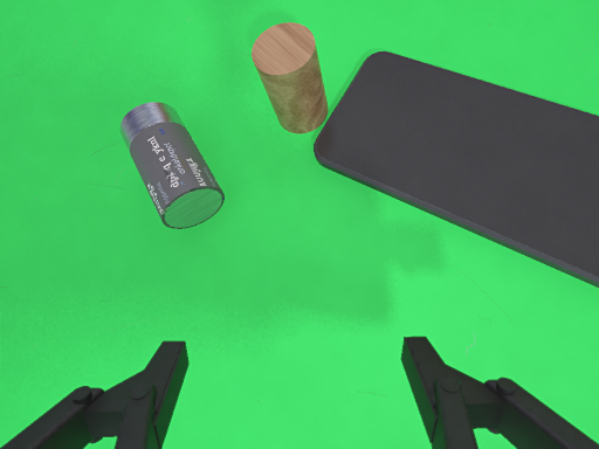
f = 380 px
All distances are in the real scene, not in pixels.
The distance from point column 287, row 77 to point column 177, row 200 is 75 millimeters.
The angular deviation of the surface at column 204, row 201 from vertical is 0°.
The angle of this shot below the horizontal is 68°.
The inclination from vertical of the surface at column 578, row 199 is 90°.
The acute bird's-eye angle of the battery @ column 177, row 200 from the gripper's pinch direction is 60°.
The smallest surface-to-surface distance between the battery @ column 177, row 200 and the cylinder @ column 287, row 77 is 45 millimeters.
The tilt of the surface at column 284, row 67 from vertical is 89°.
